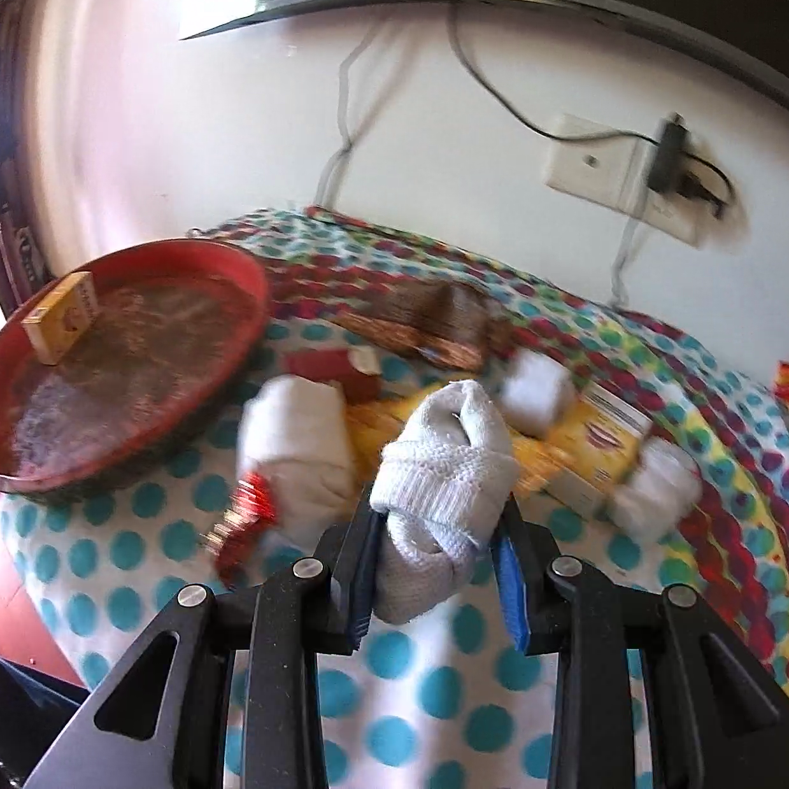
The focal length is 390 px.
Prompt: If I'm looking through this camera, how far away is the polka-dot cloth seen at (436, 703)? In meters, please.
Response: 0.127 m or so.

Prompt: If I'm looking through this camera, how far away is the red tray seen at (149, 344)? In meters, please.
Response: 0.270 m or so.

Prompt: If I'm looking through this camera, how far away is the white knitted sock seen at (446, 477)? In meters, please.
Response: 0.094 m or so.

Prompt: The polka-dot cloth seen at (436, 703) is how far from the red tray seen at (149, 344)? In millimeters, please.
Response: Close to 333 mm.

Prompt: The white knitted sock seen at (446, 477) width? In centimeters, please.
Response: 3.3 cm

